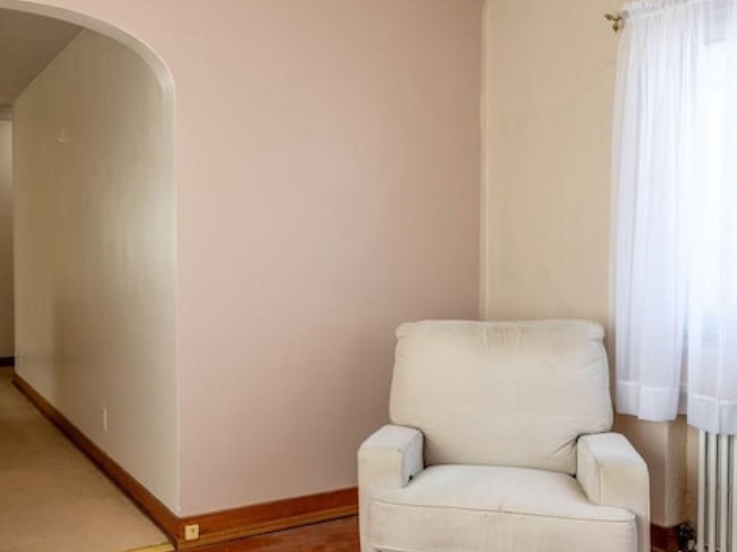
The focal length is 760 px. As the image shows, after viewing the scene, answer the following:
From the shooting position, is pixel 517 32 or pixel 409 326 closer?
pixel 409 326

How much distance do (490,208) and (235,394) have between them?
1.58m

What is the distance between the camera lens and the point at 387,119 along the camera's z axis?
3.54m

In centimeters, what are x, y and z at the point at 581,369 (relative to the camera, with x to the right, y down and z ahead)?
(77, 34, 282)

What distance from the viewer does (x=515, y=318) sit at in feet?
12.1

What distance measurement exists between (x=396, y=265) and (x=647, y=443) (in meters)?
1.31

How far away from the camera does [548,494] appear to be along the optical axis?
7.83 ft

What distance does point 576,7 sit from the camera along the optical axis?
131 inches

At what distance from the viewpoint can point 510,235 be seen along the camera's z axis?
371 centimetres

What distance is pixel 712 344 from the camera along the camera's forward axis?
9.08ft

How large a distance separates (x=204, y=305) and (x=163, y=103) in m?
0.86

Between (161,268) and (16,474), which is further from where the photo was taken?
(16,474)

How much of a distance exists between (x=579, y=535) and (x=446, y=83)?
2.26 metres

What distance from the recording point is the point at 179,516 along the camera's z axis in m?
3.05

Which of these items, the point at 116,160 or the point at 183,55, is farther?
the point at 116,160

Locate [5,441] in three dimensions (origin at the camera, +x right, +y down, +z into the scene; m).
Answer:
(-2.29, 1.05, 4.70)

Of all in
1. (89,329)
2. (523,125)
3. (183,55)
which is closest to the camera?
(183,55)

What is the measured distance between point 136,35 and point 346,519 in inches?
87.3

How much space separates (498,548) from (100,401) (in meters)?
2.66

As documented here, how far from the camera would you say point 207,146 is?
3.06 m

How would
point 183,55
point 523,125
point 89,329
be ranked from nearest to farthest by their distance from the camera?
1. point 183,55
2. point 523,125
3. point 89,329

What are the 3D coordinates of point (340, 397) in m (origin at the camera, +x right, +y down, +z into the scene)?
(-0.13, 0.55, 3.45)

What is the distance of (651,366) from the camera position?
2.92m
